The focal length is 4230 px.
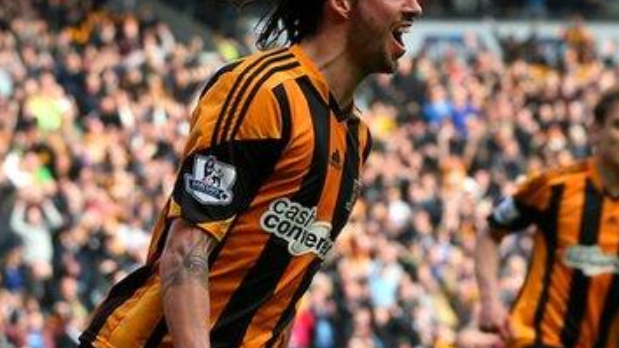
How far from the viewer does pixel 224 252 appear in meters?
11.0

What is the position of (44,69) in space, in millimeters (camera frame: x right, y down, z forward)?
(-3031, -1201, 48420)

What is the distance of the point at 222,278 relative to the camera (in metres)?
11.1

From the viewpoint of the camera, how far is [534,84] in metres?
58.4

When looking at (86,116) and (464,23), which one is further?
(464,23)

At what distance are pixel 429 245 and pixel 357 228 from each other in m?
1.29

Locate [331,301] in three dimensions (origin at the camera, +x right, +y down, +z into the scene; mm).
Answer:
(230, 1341, 44493)

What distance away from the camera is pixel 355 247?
4641 cm

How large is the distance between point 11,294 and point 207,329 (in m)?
30.4

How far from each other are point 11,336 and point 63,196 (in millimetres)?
4712

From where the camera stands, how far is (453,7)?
67445mm

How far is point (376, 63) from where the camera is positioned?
37.1 ft

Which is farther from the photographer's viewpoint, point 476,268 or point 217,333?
point 476,268

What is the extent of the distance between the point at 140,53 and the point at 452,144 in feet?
14.6

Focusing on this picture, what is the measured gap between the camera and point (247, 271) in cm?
1107

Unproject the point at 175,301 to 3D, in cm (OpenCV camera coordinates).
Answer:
(-33, 32, 1060)

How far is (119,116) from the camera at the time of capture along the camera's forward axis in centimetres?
4826

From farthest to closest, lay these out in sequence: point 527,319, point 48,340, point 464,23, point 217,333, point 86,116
point 464,23
point 86,116
point 48,340
point 527,319
point 217,333

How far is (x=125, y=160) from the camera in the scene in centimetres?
4643

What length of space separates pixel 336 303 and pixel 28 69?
5.62 metres

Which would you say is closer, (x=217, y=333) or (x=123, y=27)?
(x=217, y=333)

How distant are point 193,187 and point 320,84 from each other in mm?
627

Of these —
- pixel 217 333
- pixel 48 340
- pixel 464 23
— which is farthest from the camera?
pixel 464 23
